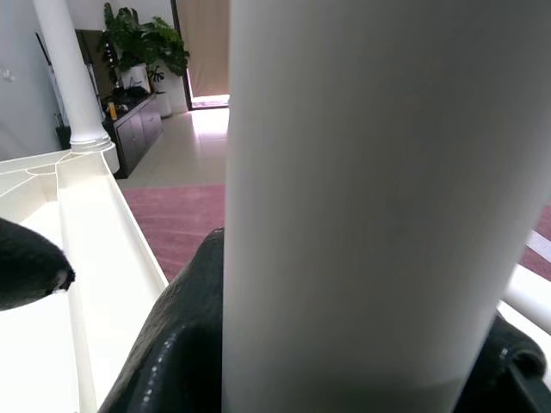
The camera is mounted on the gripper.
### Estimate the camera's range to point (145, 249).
~254 mm

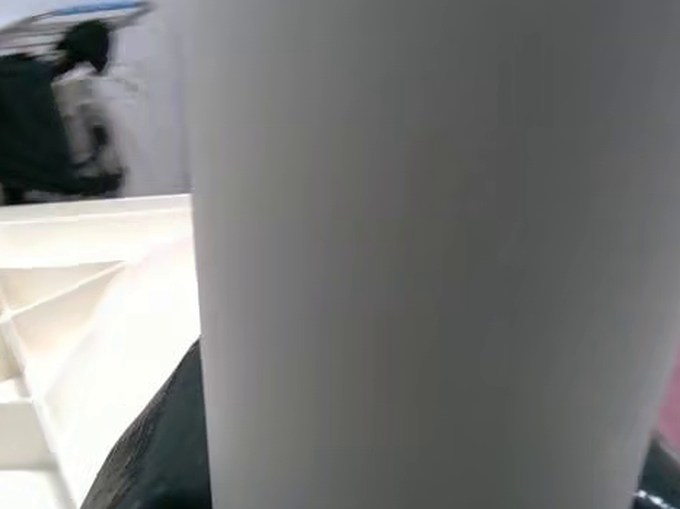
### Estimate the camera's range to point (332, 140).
~46 mm

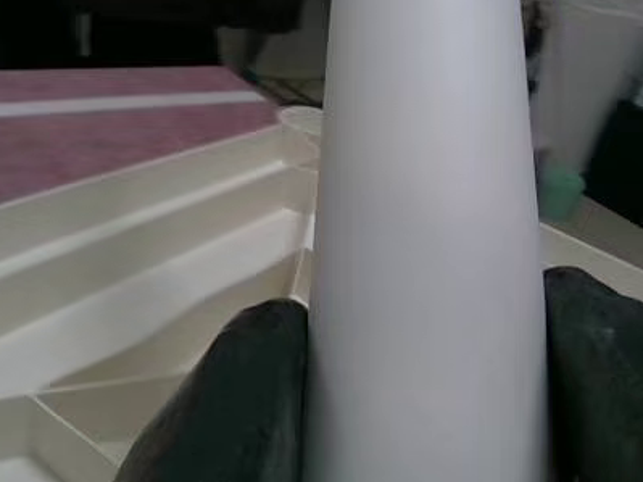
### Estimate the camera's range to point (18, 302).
~297 mm

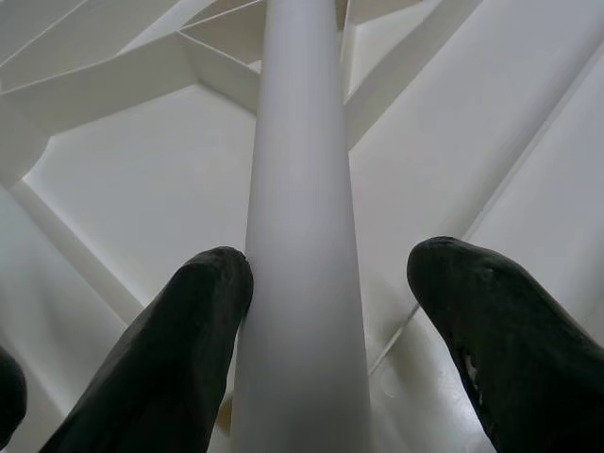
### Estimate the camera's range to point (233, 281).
~86 mm

